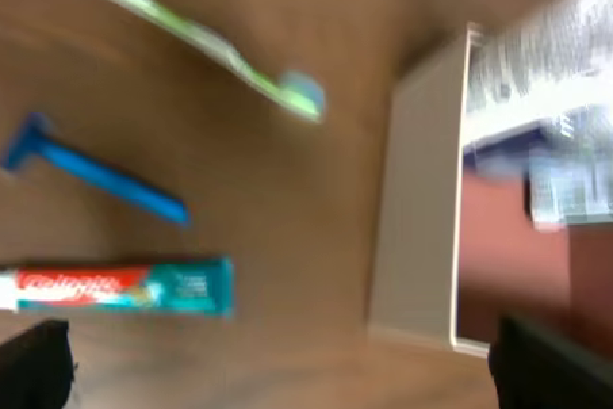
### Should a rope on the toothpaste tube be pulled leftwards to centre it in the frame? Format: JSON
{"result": "no"}

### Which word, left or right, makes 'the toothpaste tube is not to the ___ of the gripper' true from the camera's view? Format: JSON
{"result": "right"}

